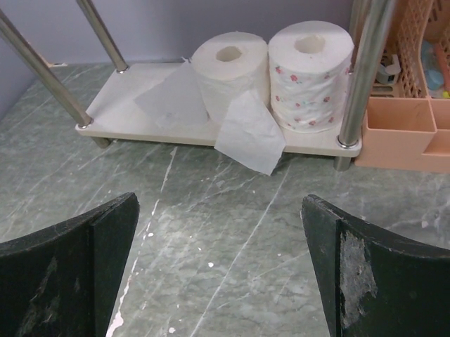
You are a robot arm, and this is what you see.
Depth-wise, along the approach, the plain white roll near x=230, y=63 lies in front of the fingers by 268 mm.
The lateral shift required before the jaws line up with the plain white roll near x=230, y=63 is 2 mm right.
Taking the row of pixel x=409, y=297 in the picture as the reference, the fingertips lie above it.
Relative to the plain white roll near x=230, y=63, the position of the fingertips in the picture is lower.
